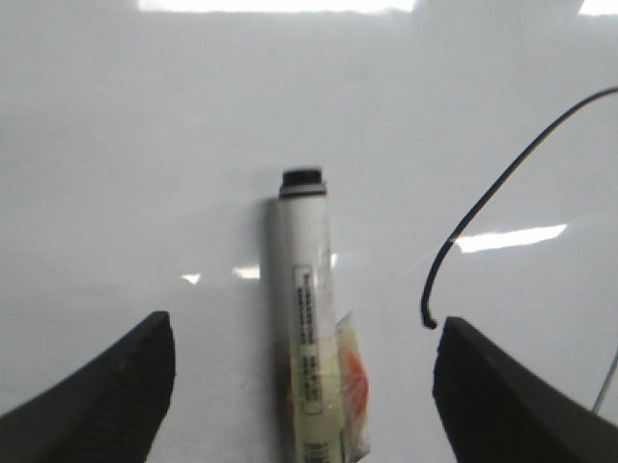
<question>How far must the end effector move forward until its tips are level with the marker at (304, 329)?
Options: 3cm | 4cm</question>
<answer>3cm</answer>
